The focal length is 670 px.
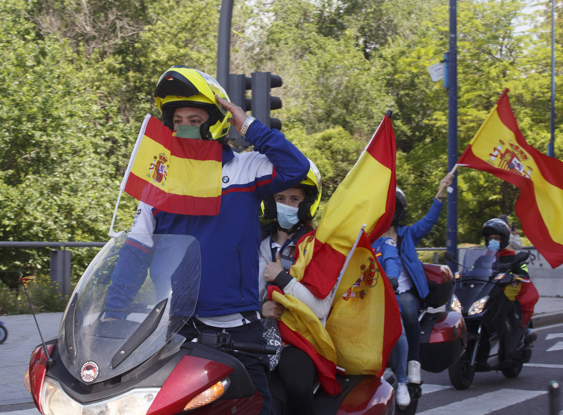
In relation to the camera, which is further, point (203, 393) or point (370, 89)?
point (370, 89)

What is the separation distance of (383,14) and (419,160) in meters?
15.5

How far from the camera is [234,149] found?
24.6ft

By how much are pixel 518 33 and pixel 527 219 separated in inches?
815

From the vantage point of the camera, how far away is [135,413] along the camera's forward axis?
6.76ft

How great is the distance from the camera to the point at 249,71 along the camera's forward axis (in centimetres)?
2511

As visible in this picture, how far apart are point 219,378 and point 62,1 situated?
23.8 meters

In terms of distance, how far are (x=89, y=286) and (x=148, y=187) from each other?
0.47 meters

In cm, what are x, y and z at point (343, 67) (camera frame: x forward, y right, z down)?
(3027, 280, -633)

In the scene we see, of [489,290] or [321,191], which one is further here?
[489,290]

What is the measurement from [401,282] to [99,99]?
19.8 m

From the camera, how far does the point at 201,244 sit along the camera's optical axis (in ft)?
8.48

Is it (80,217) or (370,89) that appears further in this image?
(370,89)

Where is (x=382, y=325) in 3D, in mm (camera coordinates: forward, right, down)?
(3305, 495, 582)

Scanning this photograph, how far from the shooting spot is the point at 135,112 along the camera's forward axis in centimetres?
2359

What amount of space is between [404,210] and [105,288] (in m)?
3.44

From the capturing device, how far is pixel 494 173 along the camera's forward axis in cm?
643

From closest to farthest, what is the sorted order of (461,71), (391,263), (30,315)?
(391,263) → (30,315) → (461,71)

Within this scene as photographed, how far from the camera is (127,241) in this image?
8.38 feet

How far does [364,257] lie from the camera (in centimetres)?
335

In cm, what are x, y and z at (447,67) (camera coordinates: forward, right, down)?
(1052, 260, -219)

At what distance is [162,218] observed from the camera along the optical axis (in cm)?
281

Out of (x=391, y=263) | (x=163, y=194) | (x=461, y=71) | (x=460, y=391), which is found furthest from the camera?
(x=461, y=71)
